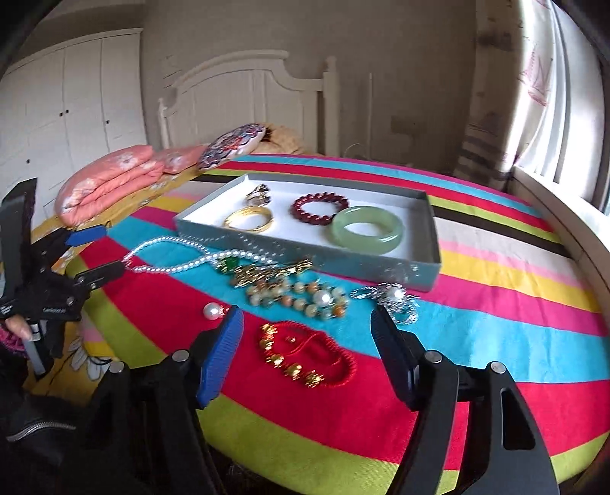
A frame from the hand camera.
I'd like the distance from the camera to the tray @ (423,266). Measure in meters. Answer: 0.176m
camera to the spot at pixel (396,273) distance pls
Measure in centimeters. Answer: 18.9cm
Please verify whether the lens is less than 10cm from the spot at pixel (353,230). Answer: No
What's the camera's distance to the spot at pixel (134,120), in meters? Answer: 1.554m
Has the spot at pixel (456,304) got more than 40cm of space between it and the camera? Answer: No
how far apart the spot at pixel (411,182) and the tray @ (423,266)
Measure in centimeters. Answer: 31.2cm
